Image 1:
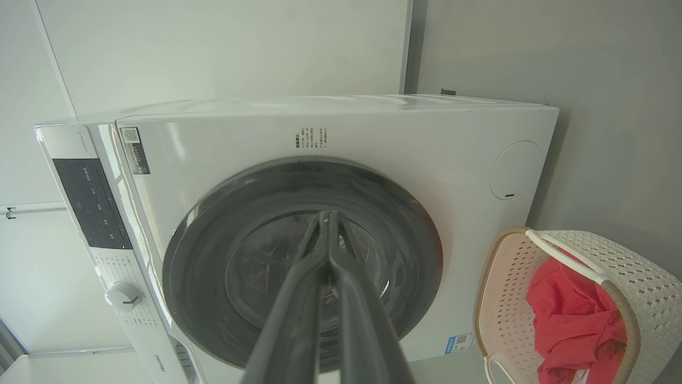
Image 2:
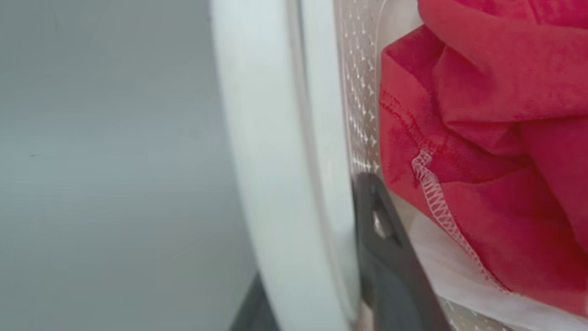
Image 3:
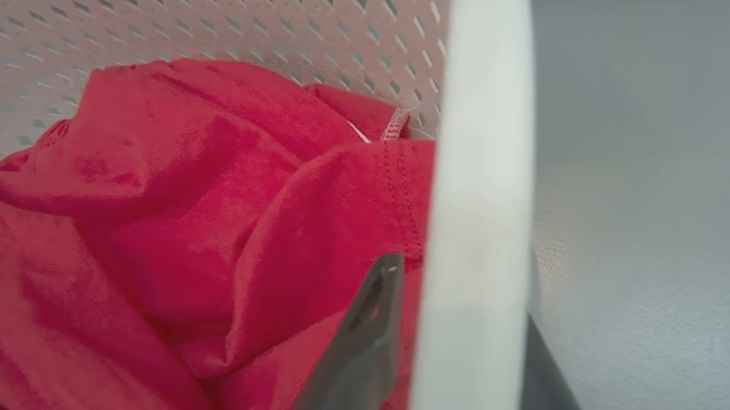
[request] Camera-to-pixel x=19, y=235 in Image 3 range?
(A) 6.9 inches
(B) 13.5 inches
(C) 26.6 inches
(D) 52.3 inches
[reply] A
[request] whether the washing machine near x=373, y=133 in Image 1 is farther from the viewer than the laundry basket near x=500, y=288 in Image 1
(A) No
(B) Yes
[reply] A
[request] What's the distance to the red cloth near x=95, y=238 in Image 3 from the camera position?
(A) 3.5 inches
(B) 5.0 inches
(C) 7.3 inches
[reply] C
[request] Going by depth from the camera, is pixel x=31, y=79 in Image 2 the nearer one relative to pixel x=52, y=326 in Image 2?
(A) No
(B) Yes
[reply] A
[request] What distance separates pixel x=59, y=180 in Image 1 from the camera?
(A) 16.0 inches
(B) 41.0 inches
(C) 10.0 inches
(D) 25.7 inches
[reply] A
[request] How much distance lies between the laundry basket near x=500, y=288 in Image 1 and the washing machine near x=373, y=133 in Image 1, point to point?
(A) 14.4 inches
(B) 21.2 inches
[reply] A
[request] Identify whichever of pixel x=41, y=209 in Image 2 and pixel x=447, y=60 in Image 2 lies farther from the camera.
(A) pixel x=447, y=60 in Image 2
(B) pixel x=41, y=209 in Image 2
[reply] B
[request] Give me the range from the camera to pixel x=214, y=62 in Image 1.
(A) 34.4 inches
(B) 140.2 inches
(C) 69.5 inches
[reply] A
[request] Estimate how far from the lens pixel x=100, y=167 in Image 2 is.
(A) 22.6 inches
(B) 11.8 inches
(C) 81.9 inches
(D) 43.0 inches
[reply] B
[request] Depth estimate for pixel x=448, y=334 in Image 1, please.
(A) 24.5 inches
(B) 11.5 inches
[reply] A
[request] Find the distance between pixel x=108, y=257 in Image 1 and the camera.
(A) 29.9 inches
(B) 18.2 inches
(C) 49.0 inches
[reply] B
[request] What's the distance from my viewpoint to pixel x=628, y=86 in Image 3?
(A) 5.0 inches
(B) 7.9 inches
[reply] B
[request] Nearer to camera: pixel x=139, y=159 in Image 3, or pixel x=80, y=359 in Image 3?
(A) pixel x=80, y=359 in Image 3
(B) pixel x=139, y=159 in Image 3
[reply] A
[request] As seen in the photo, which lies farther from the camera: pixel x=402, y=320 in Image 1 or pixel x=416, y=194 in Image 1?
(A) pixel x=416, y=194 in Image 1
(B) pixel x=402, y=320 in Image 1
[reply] B
